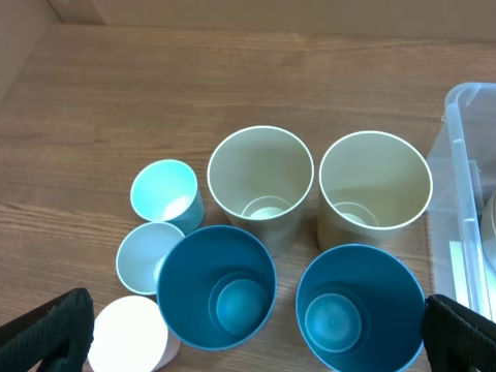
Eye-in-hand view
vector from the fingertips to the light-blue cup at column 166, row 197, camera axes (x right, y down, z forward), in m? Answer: (-0.118, -0.020, 0.330)
